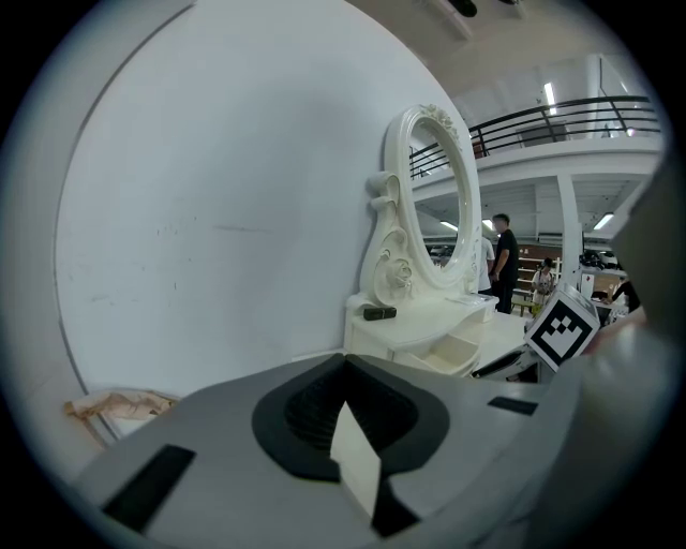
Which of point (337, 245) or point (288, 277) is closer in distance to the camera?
point (288, 277)

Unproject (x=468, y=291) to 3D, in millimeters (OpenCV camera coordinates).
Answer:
(565, 80, 607)

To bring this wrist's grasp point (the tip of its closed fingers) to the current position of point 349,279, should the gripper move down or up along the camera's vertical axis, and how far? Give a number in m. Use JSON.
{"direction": "up", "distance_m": 0.040}

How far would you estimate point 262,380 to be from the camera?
63mm

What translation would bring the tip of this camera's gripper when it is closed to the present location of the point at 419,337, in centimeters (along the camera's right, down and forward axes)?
(12.1, 5.3, 13.2)

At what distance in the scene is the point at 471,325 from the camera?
489 millimetres

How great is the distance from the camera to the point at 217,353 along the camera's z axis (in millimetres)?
234

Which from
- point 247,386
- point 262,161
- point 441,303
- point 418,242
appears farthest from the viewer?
point 441,303

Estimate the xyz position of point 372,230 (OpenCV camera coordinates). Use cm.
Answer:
(7.4, -10.4, 37.7)

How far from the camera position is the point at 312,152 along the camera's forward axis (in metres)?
0.287

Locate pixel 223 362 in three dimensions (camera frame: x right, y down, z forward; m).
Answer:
(-0.221, 0.168, 0.240)

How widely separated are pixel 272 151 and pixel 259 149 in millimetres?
25

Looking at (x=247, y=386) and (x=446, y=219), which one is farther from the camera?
(x=446, y=219)

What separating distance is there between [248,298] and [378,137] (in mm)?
506

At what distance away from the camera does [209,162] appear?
0.198m

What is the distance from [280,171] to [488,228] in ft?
17.784

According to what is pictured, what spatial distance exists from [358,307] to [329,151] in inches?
13.47

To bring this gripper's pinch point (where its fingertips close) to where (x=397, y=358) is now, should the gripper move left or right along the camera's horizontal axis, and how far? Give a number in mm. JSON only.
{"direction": "right", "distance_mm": 82}

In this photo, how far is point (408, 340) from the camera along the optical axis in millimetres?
232

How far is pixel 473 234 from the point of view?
579 millimetres

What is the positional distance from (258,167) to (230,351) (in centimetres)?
34.0

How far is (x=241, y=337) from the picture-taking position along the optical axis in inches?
10.11

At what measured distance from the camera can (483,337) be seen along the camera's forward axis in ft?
1.341

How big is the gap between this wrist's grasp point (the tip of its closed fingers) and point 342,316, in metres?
0.251

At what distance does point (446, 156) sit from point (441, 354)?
2.567ft

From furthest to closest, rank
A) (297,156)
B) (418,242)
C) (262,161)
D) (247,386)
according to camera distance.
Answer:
1. (418,242)
2. (297,156)
3. (262,161)
4. (247,386)
